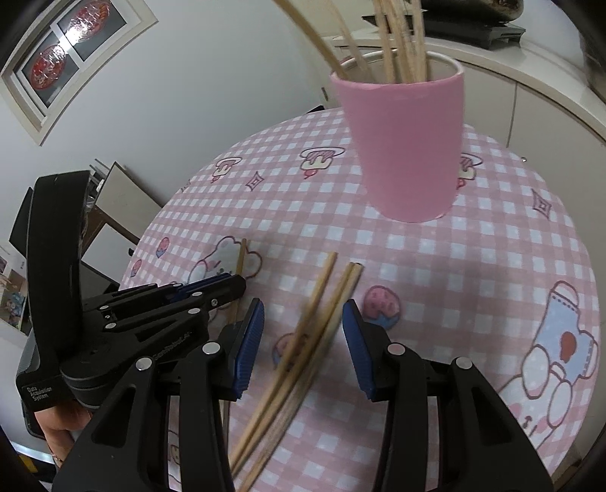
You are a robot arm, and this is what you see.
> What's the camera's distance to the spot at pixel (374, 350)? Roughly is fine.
8 centimetres
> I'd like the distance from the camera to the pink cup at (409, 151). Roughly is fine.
11 centimetres
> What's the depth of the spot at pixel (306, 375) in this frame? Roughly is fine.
13 centimetres
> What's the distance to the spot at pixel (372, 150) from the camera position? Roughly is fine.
13 centimetres
